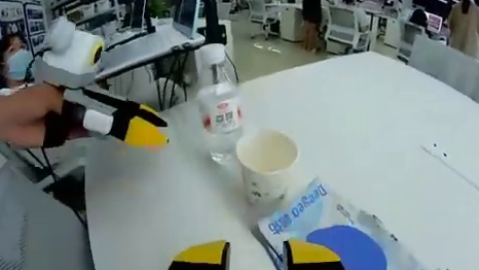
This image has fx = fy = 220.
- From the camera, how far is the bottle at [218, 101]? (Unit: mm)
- 264 millimeters from the camera.
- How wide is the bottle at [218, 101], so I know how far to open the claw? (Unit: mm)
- Maybe 52 millimeters.
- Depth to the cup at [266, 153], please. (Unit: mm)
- 255 millimeters from the camera.
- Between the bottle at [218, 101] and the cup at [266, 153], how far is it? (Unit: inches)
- Straight line: 3 inches.
